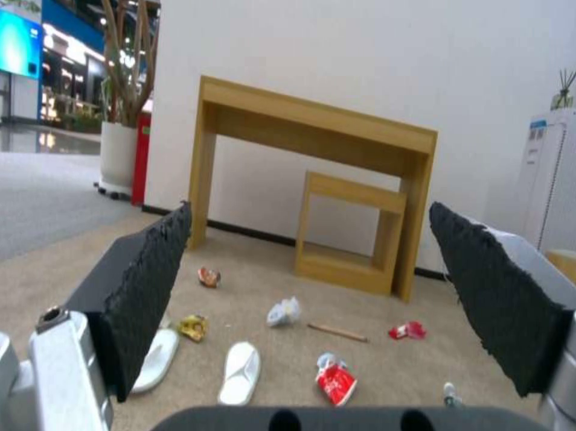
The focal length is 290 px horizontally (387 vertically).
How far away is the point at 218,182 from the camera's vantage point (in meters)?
2.224

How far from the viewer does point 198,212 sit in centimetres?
178.4

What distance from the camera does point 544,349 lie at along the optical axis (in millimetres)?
78

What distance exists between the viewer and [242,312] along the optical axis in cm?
117.4

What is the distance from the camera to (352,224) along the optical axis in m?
2.227

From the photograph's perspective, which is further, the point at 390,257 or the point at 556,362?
the point at 390,257

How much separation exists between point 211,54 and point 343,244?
1.451 m

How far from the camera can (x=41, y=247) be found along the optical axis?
1.309 m

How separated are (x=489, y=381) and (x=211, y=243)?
152.8 cm

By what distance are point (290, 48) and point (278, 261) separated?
3.856 ft

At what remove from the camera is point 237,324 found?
1094 millimetres

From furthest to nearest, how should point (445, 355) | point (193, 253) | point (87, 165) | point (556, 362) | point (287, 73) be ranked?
1. point (87, 165)
2. point (287, 73)
3. point (193, 253)
4. point (445, 355)
5. point (556, 362)

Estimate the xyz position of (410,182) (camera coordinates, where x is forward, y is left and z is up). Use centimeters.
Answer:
(178.3, -75.0, 15.3)

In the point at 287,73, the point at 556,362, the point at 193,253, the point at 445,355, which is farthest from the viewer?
the point at 287,73

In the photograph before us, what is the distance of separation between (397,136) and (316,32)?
3.087 ft

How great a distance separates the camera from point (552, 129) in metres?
1.701

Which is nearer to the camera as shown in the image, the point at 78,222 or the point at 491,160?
the point at 78,222

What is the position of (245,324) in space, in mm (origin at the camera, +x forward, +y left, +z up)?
(1105, 162, -312)

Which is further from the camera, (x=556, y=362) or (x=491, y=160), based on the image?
(x=491, y=160)

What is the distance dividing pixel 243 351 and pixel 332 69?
175.8cm

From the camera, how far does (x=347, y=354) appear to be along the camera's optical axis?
41.98 inches

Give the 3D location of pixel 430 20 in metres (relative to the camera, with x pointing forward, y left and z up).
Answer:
(2.116, -1.041, 1.076)

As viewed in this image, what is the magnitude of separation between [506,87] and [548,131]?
1.856 feet
